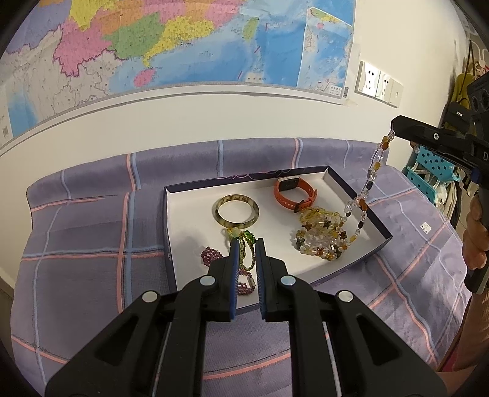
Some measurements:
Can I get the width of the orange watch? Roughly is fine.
about 7 centimeters
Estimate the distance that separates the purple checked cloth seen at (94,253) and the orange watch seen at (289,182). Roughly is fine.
about 31 centimeters
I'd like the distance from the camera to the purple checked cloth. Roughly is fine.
about 18 centimeters
